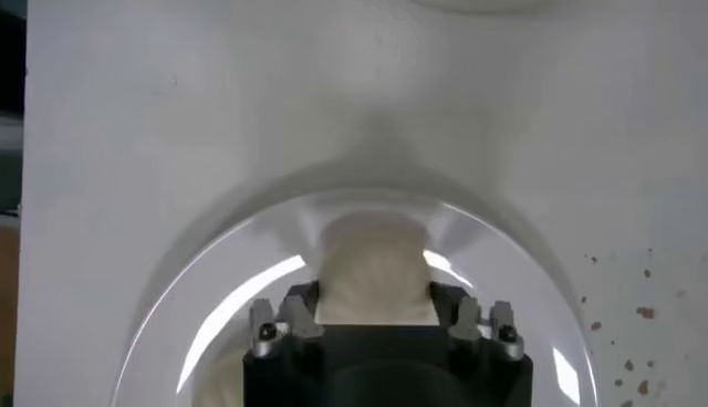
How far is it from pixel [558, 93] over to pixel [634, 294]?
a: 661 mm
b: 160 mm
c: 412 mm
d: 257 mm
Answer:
b
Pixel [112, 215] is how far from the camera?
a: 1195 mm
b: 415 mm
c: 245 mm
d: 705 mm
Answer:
c
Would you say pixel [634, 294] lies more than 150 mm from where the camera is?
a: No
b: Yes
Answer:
b
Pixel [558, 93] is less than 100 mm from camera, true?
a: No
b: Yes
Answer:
a
